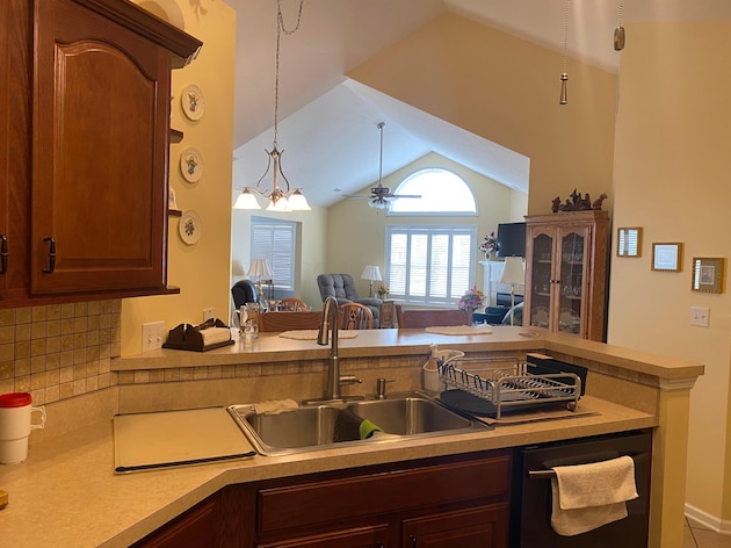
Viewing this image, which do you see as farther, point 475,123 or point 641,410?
point 475,123

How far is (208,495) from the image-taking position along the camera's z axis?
1364 mm

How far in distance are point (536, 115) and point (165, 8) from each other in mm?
3876

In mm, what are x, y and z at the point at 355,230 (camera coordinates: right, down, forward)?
(-201, -889, 11051)

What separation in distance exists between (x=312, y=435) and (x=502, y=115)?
3.82 metres

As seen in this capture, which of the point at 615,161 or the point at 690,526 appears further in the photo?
the point at 615,161

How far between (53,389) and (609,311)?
3.42m

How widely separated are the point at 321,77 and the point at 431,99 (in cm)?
111

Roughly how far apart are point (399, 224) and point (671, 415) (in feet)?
29.0

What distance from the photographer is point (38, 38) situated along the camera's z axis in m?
1.20

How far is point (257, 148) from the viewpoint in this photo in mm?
7141

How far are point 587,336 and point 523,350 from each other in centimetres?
228

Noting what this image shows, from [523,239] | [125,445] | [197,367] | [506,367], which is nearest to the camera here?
[125,445]

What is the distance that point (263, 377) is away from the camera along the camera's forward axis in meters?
2.06

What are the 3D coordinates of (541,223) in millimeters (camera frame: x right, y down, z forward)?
(1590, -457, 4896)

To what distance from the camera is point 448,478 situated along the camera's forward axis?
1.70 meters

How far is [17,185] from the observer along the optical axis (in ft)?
3.84

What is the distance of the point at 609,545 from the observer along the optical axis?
1.87 meters

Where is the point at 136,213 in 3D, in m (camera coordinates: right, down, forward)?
(-0.63, -0.17, 1.48)

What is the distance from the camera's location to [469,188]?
33.0 ft

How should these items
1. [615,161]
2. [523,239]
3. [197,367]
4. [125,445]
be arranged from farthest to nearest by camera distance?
1. [523,239]
2. [615,161]
3. [197,367]
4. [125,445]

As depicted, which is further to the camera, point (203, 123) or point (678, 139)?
point (678, 139)

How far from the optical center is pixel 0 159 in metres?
1.13
